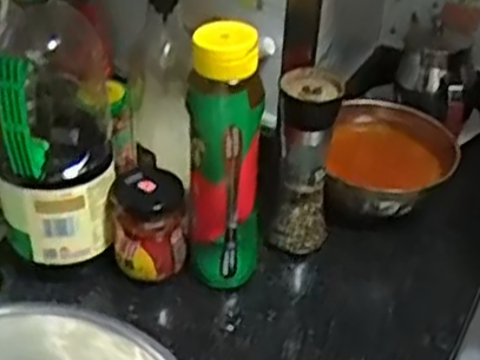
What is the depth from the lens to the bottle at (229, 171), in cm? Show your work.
Edges: (224, 19), (224, 290)
True span parallel to the image plane ≈ 24.3 cm
Apparent span = 290 - 19 = 271 px
Focal length ≈ 780 px
Depth = focal length × true span / apparent span = 780 × 24.3 / 271 = 69.9 cm
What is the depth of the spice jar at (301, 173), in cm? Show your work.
Edges: (313, 67), (295, 256)
True span parallel to the image plane ≈ 18.6 cm
Apparent span = √((313 - 295)² + (256 - 67)²) = 190 px
Depth = focal length × true span / apparent span = 780 × 18.6 / 190 = 76.4 cm
